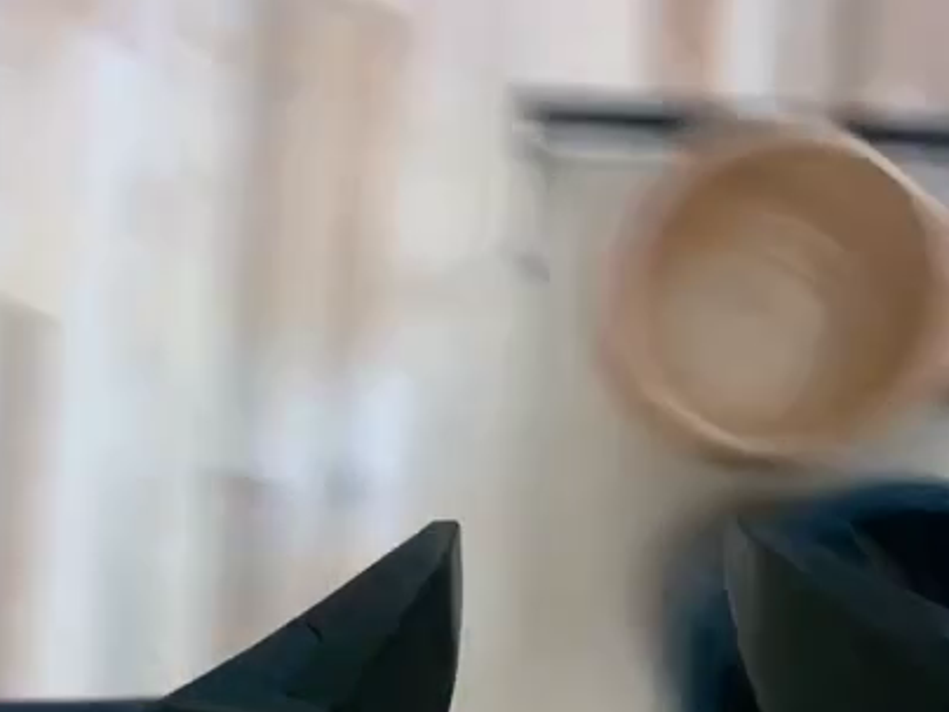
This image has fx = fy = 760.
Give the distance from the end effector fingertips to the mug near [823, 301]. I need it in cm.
15.8
